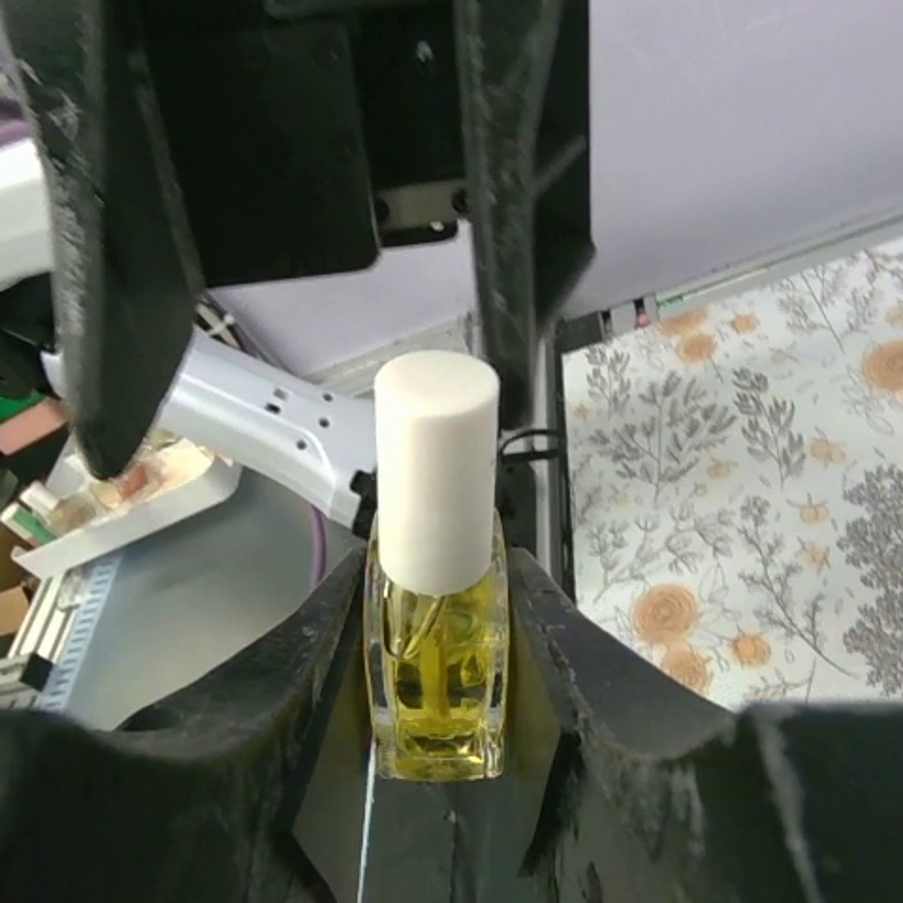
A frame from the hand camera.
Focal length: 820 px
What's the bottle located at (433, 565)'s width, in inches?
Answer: approximately 0.8 inches
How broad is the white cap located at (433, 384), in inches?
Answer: approximately 0.6 inches
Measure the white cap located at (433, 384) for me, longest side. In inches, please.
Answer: approximately 1.3 inches
